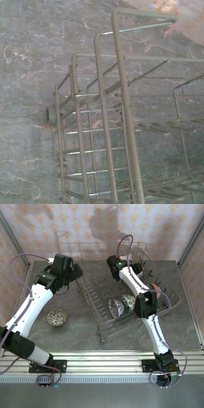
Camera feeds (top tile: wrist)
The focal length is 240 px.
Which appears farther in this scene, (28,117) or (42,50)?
(42,50)

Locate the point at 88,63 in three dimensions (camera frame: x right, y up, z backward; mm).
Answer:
(-25, 70, -439)

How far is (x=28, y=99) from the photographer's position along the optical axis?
0.382 m

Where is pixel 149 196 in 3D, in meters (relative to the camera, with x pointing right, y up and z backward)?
(0.081, -0.161, -0.419)

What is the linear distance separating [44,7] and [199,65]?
35.4 cm

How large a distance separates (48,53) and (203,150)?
351mm

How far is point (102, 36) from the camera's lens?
46.5cm

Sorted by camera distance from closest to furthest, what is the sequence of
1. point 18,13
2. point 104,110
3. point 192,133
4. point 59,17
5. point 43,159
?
point 104,110 < point 43,159 < point 18,13 < point 59,17 < point 192,133

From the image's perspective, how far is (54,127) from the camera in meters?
0.386

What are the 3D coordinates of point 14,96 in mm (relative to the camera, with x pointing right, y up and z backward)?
(-136, 9, -374)

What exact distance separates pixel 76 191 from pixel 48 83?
0.178m

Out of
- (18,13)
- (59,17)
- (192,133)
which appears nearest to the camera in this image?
(18,13)

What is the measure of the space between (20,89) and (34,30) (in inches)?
4.41

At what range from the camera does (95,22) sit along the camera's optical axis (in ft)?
1.536

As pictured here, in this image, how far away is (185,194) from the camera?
438 mm

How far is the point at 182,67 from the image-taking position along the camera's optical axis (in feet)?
1.723

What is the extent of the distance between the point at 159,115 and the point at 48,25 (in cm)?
26.6

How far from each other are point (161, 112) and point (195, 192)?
0.160 metres

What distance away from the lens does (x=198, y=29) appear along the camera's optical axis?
532 mm

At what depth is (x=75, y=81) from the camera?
0.245m

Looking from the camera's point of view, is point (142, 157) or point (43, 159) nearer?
point (43, 159)

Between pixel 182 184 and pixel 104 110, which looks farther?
pixel 182 184

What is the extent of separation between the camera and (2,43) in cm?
38.7
